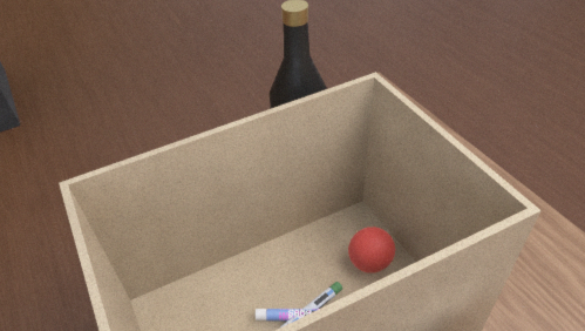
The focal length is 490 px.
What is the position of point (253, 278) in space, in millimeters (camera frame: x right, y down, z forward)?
(-52, 153, 654)

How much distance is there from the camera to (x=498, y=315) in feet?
1.975

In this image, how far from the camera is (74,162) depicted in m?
1.789

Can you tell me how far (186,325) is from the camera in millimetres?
606

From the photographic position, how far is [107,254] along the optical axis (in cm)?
56.9

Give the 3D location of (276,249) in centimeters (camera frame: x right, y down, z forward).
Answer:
(-2.3, 11.9, 68.9)

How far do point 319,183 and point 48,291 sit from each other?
1.076 m

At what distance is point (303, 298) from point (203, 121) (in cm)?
139.7

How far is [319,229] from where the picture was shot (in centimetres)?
71.3

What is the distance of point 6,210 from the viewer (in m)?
1.626

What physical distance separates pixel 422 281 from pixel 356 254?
212 millimetres

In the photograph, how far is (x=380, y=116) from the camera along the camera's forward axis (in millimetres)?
621

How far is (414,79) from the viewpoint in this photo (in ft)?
6.808

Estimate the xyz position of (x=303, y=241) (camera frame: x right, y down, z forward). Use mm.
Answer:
(15, 109, 698)

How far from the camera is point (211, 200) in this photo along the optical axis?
1.960 feet
